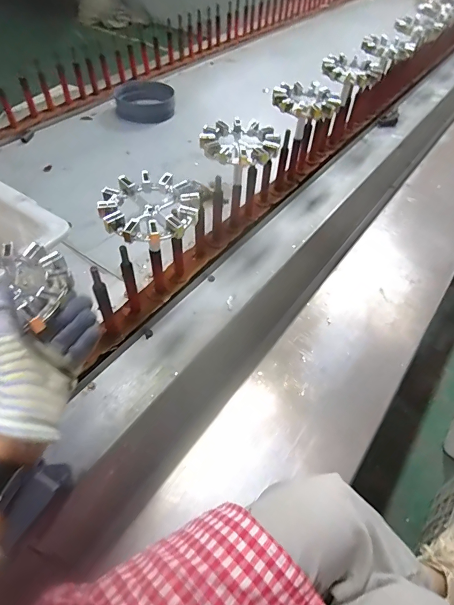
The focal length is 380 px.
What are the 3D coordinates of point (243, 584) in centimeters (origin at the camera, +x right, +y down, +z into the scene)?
(1.8, 30.6, 41.4)

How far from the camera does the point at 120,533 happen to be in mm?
569

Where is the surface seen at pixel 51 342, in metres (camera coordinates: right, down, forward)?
(-0.177, 0.041, 0.385)

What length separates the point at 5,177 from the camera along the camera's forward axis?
2.784 feet

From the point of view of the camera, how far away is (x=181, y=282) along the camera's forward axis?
0.633 metres

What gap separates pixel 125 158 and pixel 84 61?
327 millimetres

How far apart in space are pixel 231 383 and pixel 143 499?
0.787ft

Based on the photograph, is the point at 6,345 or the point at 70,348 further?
the point at 70,348

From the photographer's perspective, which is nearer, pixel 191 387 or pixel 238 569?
pixel 238 569

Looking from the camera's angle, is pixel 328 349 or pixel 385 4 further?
pixel 385 4

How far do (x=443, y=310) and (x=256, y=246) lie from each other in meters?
1.303

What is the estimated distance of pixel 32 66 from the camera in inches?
35.80

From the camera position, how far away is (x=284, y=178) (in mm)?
801

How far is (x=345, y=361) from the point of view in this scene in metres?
0.769

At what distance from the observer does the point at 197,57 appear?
1.284 m

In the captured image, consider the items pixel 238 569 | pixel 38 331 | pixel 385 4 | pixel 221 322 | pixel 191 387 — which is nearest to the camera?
pixel 38 331

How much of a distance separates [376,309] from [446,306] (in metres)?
1.003

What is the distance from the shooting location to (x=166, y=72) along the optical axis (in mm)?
1208

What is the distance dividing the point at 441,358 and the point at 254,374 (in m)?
1.115

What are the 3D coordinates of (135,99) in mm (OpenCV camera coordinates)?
(-250, -555, 1046)

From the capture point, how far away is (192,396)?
2.234 feet

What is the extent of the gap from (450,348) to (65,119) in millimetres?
1573

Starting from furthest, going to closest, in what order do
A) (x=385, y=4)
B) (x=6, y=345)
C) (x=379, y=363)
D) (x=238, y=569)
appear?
(x=385, y=4)
(x=379, y=363)
(x=238, y=569)
(x=6, y=345)
